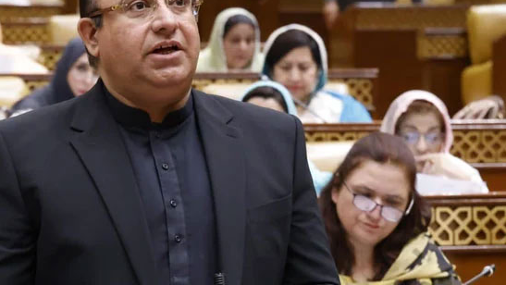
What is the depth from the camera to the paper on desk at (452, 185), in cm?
647.9
